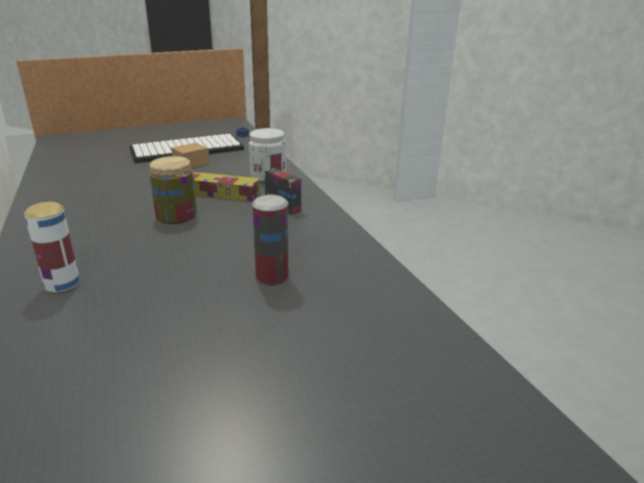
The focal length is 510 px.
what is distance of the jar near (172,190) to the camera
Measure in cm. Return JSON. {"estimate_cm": 93.8}
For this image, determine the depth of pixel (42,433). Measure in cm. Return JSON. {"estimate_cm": 51.6}
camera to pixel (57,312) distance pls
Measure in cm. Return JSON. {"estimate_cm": 70.6}
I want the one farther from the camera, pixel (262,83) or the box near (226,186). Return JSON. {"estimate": "pixel (262,83)"}
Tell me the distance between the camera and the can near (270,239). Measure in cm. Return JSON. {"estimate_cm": 74.5}
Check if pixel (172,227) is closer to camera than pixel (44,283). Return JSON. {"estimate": false}
